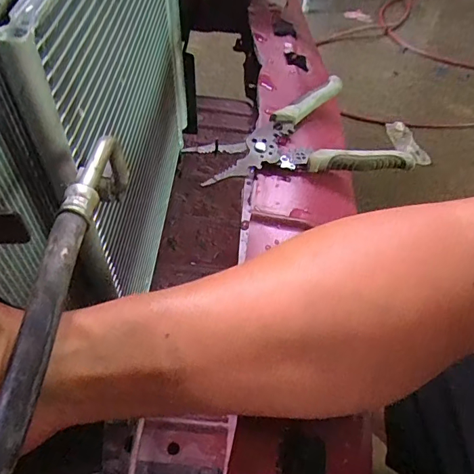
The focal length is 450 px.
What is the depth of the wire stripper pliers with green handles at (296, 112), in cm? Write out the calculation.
Edges: (181, 151), (411, 131)
Physical size ≈ 21.5 cm
Size in pixels = sqrt((411 - 181)^2 + (151 - 131)^2) = 231 px
Distance from the camera = focal length * physical size / size in pixels = 450 * 21.5 / 231 = 41.9 cm
